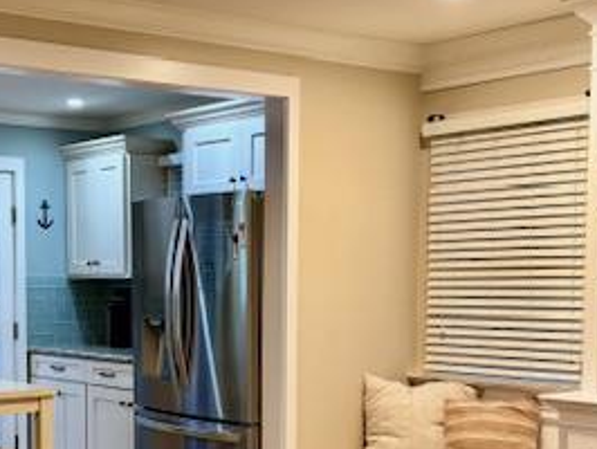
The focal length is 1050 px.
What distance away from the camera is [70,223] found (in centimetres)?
689

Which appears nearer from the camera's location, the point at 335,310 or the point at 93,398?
the point at 335,310

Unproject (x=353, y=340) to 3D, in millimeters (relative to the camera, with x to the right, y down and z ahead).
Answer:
(255, 542, 4948)

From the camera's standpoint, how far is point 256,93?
4.59 m

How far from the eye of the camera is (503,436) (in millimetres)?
4557

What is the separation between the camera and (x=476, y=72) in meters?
5.00

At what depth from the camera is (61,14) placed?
398 centimetres

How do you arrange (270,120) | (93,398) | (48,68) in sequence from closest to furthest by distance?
1. (48,68)
2. (270,120)
3. (93,398)

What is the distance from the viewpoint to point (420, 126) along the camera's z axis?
5255 millimetres

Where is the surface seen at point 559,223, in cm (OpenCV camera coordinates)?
(110, 1, 469)

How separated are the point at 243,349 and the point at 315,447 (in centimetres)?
56

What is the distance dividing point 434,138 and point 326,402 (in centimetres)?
136

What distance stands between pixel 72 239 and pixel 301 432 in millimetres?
2756

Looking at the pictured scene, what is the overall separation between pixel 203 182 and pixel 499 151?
5.49 ft

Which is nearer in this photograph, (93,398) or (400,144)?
(400,144)

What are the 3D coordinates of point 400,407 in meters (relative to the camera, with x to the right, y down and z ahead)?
(0.47, 0.84, 4.85)

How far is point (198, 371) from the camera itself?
491 cm

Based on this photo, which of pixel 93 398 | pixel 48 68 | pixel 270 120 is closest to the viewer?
pixel 48 68

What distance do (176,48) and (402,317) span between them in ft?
5.74

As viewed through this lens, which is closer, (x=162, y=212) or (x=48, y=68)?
(x=48, y=68)

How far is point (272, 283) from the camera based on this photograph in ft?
15.5

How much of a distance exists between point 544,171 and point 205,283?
61.8 inches

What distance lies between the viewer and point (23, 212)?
22.3 feet
